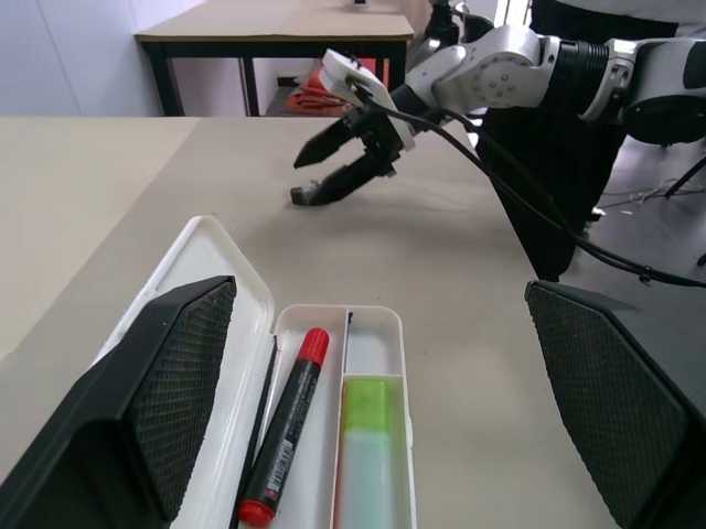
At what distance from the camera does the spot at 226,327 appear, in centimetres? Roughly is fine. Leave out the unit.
10
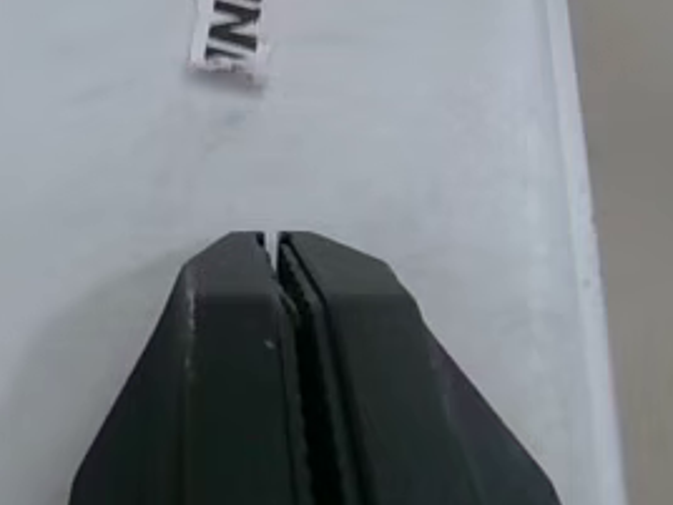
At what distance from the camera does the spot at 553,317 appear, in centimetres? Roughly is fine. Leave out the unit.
10
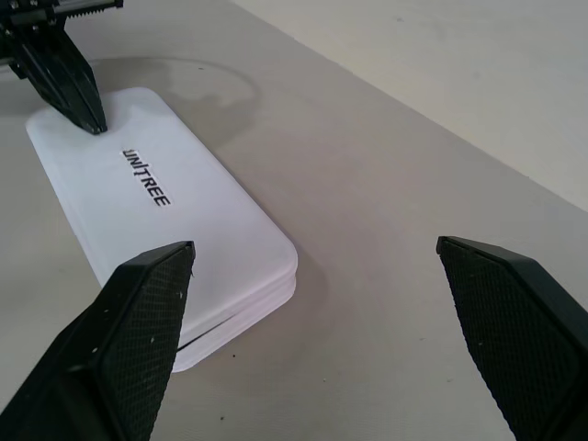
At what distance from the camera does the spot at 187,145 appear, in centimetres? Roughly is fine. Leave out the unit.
23
